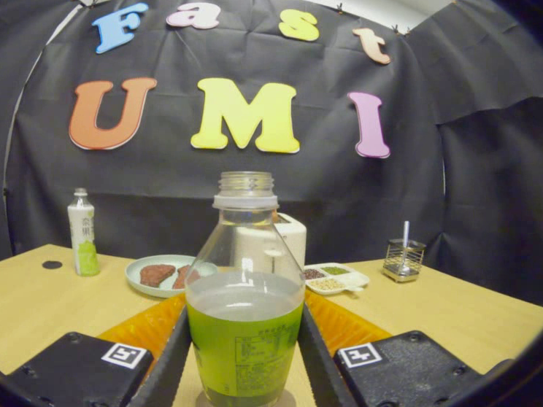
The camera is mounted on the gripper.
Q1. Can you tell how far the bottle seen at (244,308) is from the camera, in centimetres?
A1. Maybe 9.2 cm.

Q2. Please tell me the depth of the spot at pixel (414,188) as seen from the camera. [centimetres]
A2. It's 83.0 cm away.

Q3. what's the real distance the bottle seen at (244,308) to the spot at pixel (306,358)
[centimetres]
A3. I'd say 4.5 cm.

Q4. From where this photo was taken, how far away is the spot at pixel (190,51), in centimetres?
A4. Close to 64.0 cm.

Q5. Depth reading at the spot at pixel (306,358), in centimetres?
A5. About 8.9 cm.

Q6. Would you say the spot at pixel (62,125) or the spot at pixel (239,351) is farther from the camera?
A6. That would be the spot at pixel (62,125).

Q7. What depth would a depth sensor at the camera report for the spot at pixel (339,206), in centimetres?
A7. Close to 76.6 cm.

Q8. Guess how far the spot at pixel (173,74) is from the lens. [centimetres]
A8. I'd say 63.0 cm.

